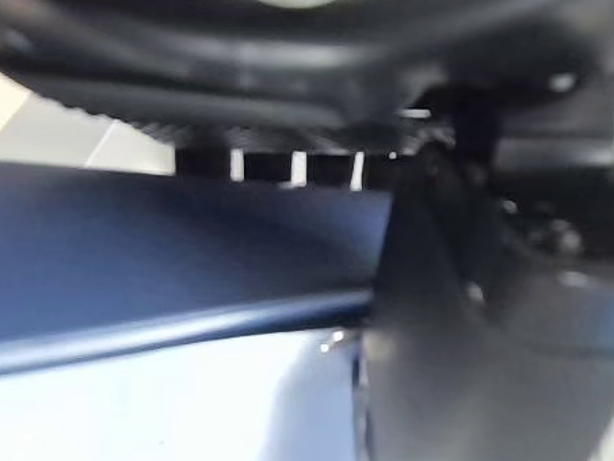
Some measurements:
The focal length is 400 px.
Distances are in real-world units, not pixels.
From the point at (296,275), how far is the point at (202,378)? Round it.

I'd say 2 centimeters.

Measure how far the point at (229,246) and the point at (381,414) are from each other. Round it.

roughly 4 centimeters

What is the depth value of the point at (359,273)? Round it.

About 8 centimeters from the camera.

